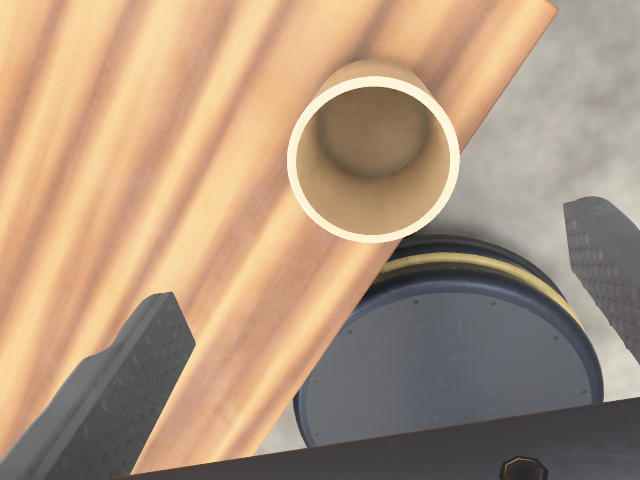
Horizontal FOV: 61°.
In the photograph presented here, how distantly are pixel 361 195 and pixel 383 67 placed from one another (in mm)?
71

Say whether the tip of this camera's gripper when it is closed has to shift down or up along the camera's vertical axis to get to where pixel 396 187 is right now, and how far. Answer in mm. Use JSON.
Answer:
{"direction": "up", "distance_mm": 41}

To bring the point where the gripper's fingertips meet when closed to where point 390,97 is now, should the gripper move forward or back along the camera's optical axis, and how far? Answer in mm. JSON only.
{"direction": "forward", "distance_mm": 155}

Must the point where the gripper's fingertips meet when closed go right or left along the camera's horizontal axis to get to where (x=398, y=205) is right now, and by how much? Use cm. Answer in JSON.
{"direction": "right", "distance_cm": 2.8}

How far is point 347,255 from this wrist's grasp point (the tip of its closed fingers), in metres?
0.206

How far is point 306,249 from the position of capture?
36.1 cm

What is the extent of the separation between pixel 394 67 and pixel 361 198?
7.0 cm

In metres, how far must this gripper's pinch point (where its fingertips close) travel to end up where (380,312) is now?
0.809

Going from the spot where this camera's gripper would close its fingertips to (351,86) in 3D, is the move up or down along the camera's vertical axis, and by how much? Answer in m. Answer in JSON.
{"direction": "up", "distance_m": 0.075}

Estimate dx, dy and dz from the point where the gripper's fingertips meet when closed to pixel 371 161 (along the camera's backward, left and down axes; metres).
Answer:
(-0.172, -0.019, -0.058)

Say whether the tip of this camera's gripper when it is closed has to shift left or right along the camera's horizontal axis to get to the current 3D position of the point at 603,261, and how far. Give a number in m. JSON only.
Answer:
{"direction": "right", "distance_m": 0.049}

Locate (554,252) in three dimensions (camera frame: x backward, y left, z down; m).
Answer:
(-1.149, -0.495, 0.026)

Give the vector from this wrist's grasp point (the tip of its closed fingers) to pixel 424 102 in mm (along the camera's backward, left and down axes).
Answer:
(-72, -32, -69)

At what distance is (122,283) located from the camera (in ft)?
1.264

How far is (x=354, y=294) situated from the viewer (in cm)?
37.2

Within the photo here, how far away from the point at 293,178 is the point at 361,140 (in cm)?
9.0

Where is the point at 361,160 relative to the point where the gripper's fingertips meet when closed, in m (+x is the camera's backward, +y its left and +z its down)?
(-0.172, -0.013, -0.059)

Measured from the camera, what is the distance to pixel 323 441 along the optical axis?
108.5 cm

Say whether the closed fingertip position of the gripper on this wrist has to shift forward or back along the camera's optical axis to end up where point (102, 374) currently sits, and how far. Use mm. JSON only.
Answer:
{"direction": "back", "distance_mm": 28}

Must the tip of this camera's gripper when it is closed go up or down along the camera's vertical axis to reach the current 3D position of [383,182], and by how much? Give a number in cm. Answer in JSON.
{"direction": "up", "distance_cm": 4.5}
